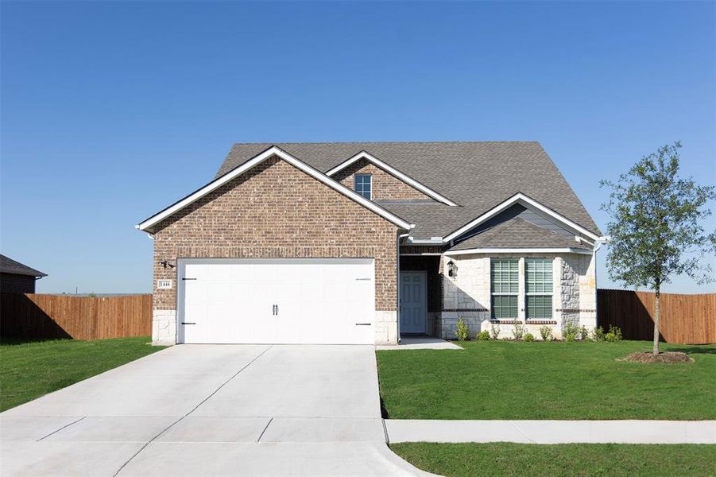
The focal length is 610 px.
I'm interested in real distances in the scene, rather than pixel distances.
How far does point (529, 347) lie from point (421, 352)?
3.78m

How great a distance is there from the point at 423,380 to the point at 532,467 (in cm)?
552

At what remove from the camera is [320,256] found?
18.5m

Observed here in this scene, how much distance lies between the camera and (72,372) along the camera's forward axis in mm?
13969

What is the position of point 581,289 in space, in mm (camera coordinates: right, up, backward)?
(7606, -1746, -20750)

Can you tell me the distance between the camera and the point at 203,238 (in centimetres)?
1852

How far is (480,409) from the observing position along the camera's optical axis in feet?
34.2

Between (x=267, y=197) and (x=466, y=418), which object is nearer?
(x=466, y=418)

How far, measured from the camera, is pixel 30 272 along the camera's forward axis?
31.3 meters

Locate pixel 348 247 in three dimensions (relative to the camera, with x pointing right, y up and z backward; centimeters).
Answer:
(-29, -28, -1845)

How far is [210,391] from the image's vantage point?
11.9 m

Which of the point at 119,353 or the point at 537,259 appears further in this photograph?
the point at 537,259

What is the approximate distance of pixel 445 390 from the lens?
1181 centimetres

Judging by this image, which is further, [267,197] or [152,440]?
[267,197]

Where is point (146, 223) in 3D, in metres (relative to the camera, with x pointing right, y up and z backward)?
(-6.35, 0.44, -18.30)

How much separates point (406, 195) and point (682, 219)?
11.1 meters

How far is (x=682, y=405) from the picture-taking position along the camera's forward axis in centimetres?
1084

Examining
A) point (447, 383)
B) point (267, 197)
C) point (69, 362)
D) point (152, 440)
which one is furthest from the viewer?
point (267, 197)

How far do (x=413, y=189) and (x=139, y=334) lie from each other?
12.6 m

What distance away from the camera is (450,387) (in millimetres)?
12086

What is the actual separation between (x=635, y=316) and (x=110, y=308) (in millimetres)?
20989

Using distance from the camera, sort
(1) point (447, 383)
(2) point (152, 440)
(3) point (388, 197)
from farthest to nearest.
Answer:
(3) point (388, 197), (1) point (447, 383), (2) point (152, 440)

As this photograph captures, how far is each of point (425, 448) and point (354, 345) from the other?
1036 centimetres
